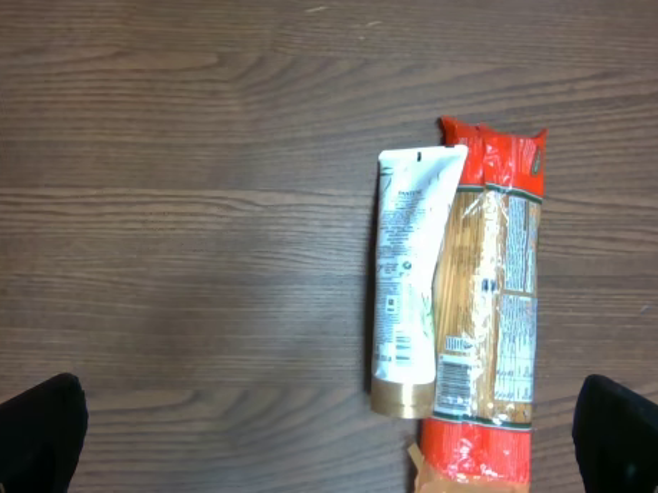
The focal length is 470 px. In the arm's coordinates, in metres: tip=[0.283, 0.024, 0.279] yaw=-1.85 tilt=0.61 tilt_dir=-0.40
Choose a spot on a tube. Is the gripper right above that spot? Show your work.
Tube: pixel (420, 171)
Going straight down, the gripper lands at: (288, 331)
Error right in the picture ≈ 0.102 m
Error up in the picture ≈ 0.128 m
Picture right, in the arm's axes = (cos(yaw), sin(yaw)) = (cos(-1.85), sin(-1.85)) = (-0.276, -0.961)
Picture up, in the arm's axes = (-sin(yaw), cos(yaw)) = (0.961, -0.276)
Move = error right × picture right + error up × picture up = 0.102 × (-0.276, -0.961) + 0.128 × (0.961, -0.276) = (0.095, -0.133) m
New position = tip + move = (0.283, 0.024) + (0.095, -0.133) = (0.378, -0.109) m
Length of the move = √(0.095² + (-0.133)²) = 0.163 m
Lined up (within 0.02 m)? 0.163 ≥ 0.02, so no
